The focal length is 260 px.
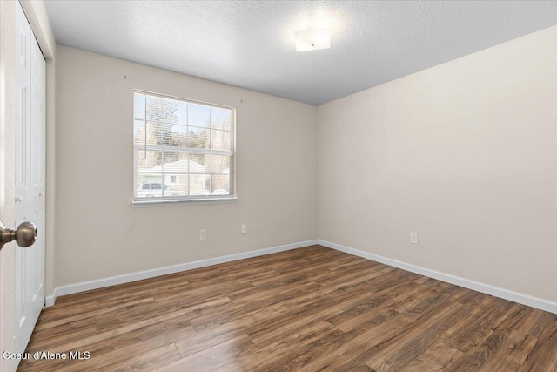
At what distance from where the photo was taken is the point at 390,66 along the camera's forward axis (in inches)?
114

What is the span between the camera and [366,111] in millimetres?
3605

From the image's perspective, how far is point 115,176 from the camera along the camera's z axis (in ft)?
8.89

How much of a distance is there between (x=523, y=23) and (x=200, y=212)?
3515mm

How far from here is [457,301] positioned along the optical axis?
92.3 inches

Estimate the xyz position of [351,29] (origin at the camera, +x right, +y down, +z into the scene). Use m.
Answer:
(0.61, -1.31, 2.21)

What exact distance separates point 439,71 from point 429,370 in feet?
9.18

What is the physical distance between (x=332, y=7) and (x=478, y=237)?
2.47 meters

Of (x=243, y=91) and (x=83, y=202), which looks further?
(x=243, y=91)

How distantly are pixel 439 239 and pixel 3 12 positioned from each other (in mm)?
3485

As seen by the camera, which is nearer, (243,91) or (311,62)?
(311,62)

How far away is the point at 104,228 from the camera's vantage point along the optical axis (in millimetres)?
2660

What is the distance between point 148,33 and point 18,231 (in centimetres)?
225

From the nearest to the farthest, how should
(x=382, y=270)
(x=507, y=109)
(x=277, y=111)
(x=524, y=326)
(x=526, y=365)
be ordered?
(x=526, y=365)
(x=524, y=326)
(x=507, y=109)
(x=382, y=270)
(x=277, y=111)

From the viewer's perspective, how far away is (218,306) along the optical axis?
2.25 m

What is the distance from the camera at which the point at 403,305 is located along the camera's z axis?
2.28 meters

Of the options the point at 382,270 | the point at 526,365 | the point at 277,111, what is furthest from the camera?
the point at 277,111

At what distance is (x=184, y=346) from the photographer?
172 centimetres

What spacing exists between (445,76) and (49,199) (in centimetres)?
398

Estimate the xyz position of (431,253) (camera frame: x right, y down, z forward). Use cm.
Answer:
(170, 76, 295)

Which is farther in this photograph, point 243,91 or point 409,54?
point 243,91

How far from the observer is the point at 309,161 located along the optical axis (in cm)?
432

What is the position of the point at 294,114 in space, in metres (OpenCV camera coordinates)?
(0.25, -1.12, 4.13)
